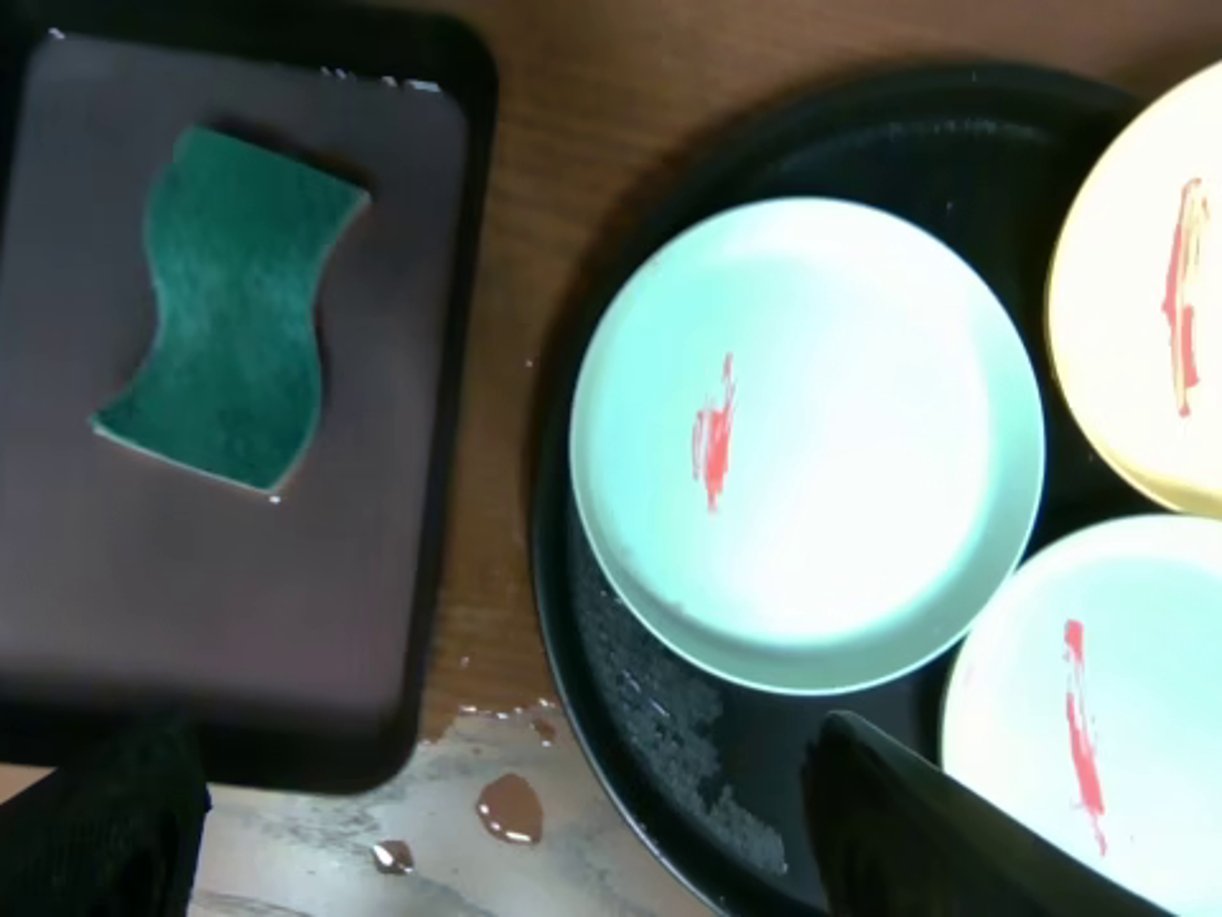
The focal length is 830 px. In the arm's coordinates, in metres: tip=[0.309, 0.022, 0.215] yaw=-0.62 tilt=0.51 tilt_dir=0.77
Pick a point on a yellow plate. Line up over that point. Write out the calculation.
Yellow plate: at (1179, 284)
Spot straight below the gripper: (442, 575)
Offset right in the picture ≈ 0.292 m
Offset up in the picture ≈ 0.118 m
Picture right, in the arm's axes = (cos(yaw), sin(yaw)) = (cos(-0.62), sin(-0.62)) = (0.814, -0.581)
Picture up, in the arm's axes = (-sin(yaw), cos(yaw)) = (0.581, 0.814)
Move = offset right × picture right + offset up × picture up = 0.292 × (0.814, -0.581) + 0.118 × (0.581, 0.814) = (0.306, -0.074) m
Target = tip + move = (0.309, 0.022) + (0.306, -0.074) = (0.615, -0.052) m
Length of the move = √(0.306² + (-0.074)²) = 0.315 m
Lined up before moving (within 0.02 m)? 0.315 ≥ 0.02, so no
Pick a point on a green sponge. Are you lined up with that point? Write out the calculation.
Green sponge: at (253, 212)
Spot straight below the gripper: (442, 575)
Offset right in the picture ≈ -0.068 m
Offset up in the picture ≈ 0.128 m
Picture right, in the arm's axes = (cos(yaw), sin(yaw)) = (cos(-0.62), sin(-0.62)) = (0.814, -0.581)
Picture up, in the arm's axes = (-sin(yaw), cos(yaw)) = (0.581, 0.814)
Move = offset right × picture right + offset up × picture up = -0.068 × (0.814, -0.581) + 0.128 × (0.581, 0.814) = (0.019, 0.144) m
Target = tip + move = (0.309, 0.022) + (0.019, 0.144) = (0.328, 0.166) m
Length of the move = √(0.019² + 0.144²) = 0.145 m
Lined up (within 0.02 m)? 0.145 ≥ 0.02, so no
